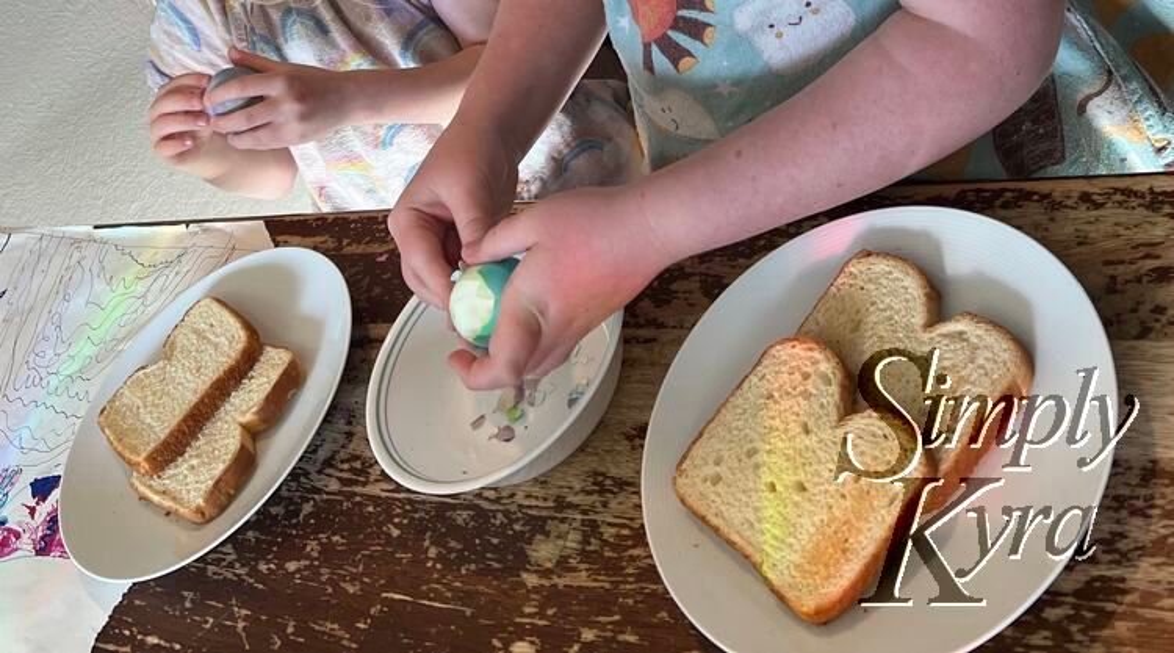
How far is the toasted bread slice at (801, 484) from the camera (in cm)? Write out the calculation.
Endpoints: (708, 421), (875, 585)
Actual span ≈ 12.2 cm
Span in the image = √((875 - 708)² + (585 - 421)²) = 234 px
Focal length ≈ 1040 px
Depth = focal length · actual span / span in the image = 1040 · 12.2 / 234 = 54.2 cm
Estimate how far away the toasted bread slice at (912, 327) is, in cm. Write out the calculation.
Endpoints: (811, 308), (992, 446)
Actual span ≈ 11.9 cm
Span in the image = √((992 - 811)² + (446 - 308)²) = 228 px
Depth = focal length · actual span / span in the image = 1040 · 11.9 / 228 = 54.3 cm
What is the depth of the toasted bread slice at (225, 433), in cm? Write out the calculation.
Endpoints: (150, 503), (299, 361)
Actual span ≈ 15.1 cm
Span in the image = √((299 - 150)² + (503 - 361)²) = 206 px
Depth = focal length · actual span / span in the image = 1040 · 15.1 / 206 = 76.2 cm
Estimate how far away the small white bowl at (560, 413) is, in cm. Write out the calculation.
Endpoints: (365, 395), (612, 395)
Actual span ≈ 15.7 cm
Span in the image = 612 - 365 = 247 px
Depth = focal length · actual span / span in the image = 1040 · 15.7 / 247 = 66.1 cm
